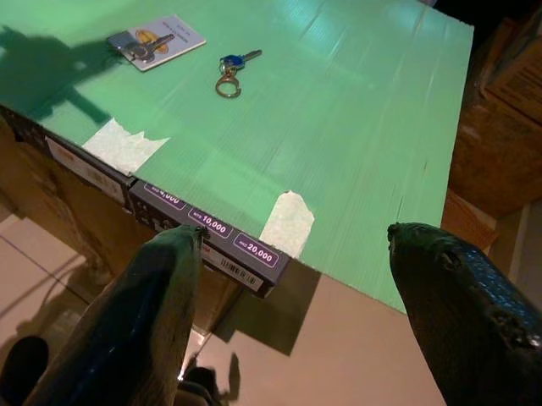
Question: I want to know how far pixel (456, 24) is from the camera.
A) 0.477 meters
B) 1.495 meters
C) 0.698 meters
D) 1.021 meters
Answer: A

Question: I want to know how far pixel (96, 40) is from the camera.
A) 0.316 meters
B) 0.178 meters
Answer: A

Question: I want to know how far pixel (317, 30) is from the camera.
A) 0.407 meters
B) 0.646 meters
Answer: A

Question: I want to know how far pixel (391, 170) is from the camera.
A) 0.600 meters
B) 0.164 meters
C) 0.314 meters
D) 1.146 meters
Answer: C

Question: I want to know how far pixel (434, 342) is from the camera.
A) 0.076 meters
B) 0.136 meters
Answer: A

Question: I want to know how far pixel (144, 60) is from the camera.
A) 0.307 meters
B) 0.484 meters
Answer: A

